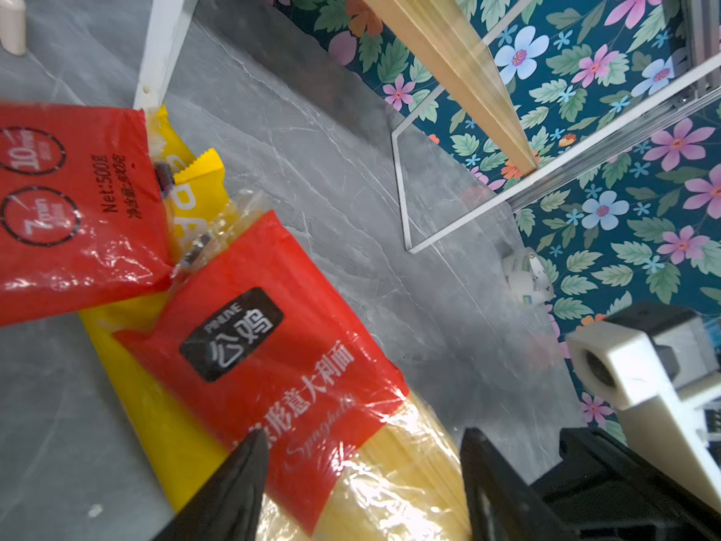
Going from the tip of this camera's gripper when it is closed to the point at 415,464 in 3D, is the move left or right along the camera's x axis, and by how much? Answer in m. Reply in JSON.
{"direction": "right", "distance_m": 0.026}

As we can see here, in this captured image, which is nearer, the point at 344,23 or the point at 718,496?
the point at 718,496

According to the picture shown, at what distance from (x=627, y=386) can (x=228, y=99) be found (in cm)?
34.2

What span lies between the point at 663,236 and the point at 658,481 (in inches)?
26.37

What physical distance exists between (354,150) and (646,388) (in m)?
0.348

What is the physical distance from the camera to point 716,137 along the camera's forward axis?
569 millimetres

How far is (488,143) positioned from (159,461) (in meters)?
0.737

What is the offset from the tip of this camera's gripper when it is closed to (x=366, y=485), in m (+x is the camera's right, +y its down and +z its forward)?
(0.001, 0.043, 0.047)

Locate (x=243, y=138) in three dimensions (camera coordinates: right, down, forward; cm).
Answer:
(-10.4, -11.0, 27.4)

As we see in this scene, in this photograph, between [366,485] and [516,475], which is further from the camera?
[366,485]

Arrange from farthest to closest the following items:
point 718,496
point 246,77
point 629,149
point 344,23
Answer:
point 629,149 > point 344,23 > point 246,77 > point 718,496

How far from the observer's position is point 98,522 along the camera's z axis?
134 millimetres

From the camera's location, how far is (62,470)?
0.437 ft

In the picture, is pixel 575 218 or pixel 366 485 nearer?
pixel 366 485

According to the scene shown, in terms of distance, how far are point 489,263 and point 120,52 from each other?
539 mm

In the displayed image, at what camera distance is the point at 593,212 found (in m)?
0.702

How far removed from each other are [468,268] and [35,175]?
470 millimetres

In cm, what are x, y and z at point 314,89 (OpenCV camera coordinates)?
(-5.7, -21.0, 38.1)

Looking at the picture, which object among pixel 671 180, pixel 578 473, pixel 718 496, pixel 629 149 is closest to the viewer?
pixel 718 496

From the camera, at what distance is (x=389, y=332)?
302 millimetres

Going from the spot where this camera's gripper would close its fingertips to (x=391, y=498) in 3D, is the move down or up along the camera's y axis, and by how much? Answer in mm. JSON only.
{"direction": "down", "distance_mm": 50}

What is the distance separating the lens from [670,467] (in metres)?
0.139

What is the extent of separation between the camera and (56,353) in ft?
0.478

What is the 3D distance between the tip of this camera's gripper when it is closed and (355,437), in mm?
50

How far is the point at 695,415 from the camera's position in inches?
5.02

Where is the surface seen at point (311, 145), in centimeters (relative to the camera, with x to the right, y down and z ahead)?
(-5.4, -12.8, 33.4)

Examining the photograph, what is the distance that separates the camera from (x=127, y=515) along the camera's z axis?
140 mm
